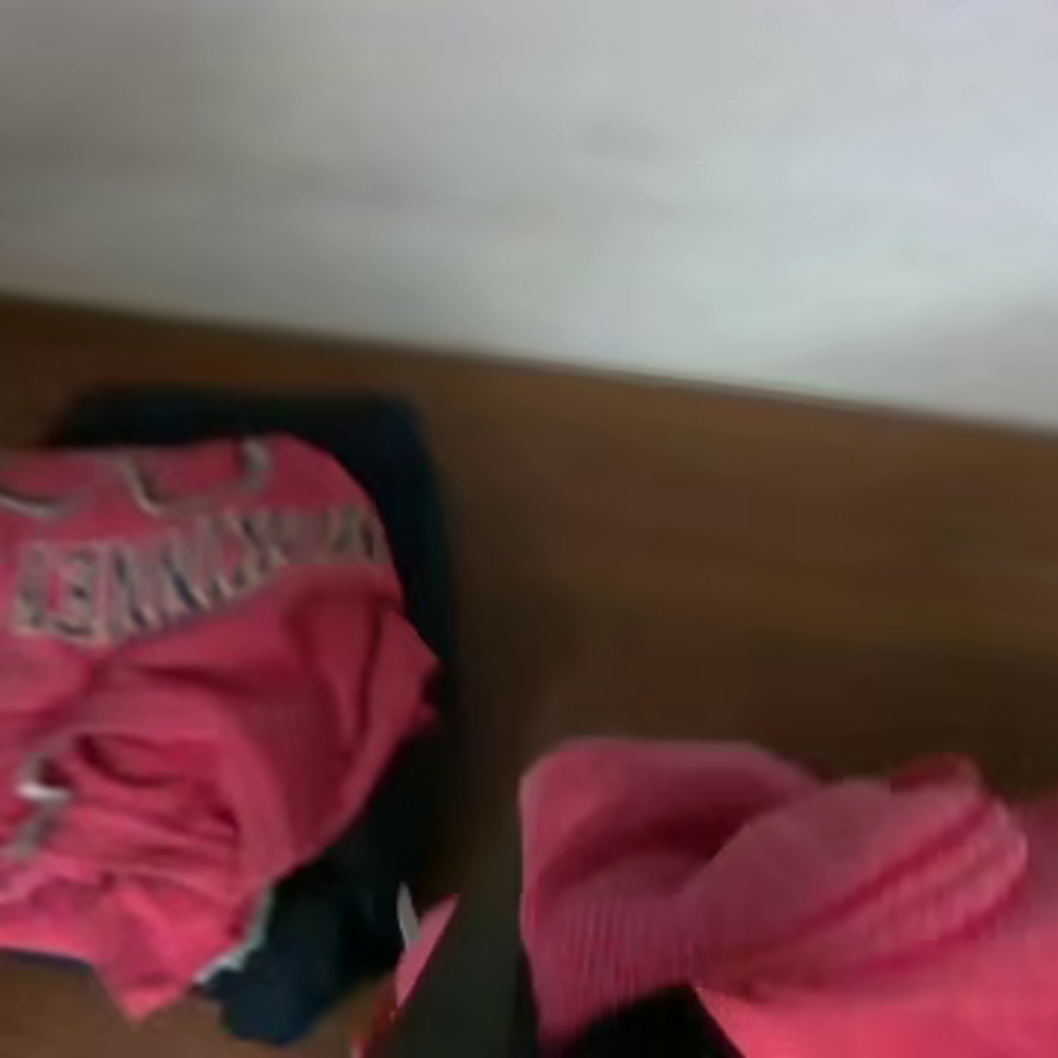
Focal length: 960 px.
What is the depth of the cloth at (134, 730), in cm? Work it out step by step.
Real size ≈ 23.6 cm
Endpoints: (40, 951), (261, 439)
Apparent size = √((261 − 40)² + (951 − 439)²) = 558 px
Depth = focal length × real size ÷ apparent size = 960 × 23.6 ÷ 558 = 40.6 cm
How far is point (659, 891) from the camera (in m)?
0.079
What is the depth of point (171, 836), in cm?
36.6
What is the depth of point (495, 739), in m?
0.483
